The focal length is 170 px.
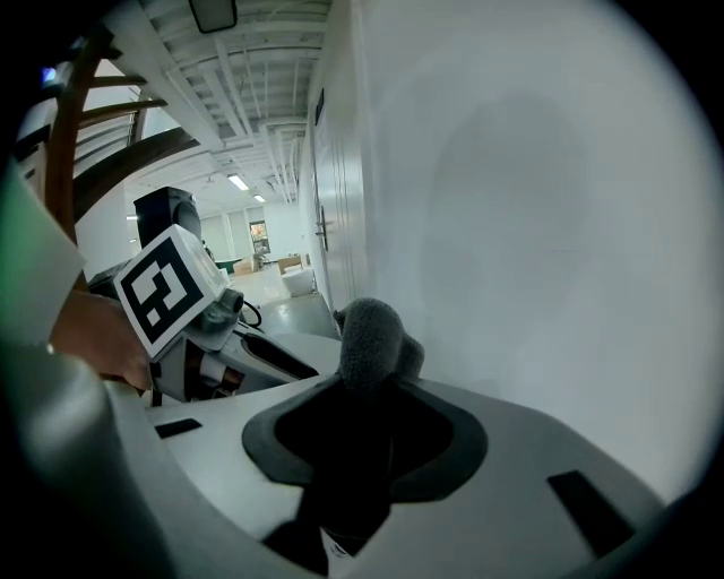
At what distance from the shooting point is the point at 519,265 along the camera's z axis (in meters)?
0.15

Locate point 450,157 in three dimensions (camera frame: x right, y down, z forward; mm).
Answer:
(118, -181, 185)

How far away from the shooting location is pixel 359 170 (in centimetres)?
47.4

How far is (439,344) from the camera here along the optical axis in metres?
0.30

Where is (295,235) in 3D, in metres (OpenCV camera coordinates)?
(-2.556, -2.027, 5.967)

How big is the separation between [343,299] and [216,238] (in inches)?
274.21

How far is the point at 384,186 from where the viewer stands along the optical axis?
0.35 m

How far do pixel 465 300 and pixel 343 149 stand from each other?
2.281 ft

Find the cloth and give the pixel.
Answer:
(370, 334)

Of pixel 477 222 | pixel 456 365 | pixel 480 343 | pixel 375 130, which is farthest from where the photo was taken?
pixel 375 130

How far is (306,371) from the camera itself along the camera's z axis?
6.97 inches

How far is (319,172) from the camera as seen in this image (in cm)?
108.9

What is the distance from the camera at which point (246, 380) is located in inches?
4.40

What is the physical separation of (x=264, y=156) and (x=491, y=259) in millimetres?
3643

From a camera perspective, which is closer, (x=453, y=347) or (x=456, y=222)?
(x=456, y=222)

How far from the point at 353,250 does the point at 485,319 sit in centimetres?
58.3

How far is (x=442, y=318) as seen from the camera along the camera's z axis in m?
0.28

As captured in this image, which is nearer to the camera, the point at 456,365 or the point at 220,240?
the point at 456,365
